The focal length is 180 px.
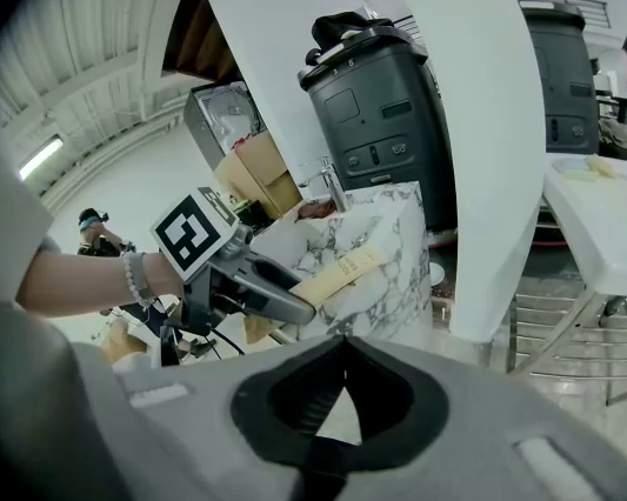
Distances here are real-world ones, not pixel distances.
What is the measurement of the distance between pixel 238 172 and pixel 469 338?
1538 millimetres

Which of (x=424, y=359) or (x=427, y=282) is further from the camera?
(x=427, y=282)

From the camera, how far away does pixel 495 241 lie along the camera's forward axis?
33.1 cm

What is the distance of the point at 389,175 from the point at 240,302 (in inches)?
31.21

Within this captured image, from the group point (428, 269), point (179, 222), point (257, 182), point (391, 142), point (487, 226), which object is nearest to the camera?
point (179, 222)

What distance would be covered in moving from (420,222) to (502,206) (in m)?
0.22

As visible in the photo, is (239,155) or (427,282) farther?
(239,155)

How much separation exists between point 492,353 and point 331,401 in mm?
1004

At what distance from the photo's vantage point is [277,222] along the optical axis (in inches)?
24.78

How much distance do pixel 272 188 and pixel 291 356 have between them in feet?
3.42

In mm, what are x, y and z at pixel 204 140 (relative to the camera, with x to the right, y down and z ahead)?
(-1141, -1092, 1533)

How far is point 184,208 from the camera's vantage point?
0.16 meters

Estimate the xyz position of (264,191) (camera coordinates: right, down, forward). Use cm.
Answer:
(-28.6, -33.5, 98.5)

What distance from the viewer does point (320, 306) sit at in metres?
0.22

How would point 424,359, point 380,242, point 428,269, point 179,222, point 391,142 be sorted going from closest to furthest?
point 424,359 → point 179,222 → point 380,242 → point 428,269 → point 391,142

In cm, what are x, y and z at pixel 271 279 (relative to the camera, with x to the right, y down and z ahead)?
(-6.3, 4.2, 26.2)

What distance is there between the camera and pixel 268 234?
606mm

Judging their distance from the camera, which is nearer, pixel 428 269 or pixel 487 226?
pixel 487 226

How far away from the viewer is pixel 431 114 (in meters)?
0.51

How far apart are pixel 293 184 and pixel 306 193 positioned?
0.11 m

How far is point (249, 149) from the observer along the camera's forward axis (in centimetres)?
87.4

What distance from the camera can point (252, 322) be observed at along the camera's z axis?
23.7cm

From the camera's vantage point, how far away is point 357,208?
20.56 inches
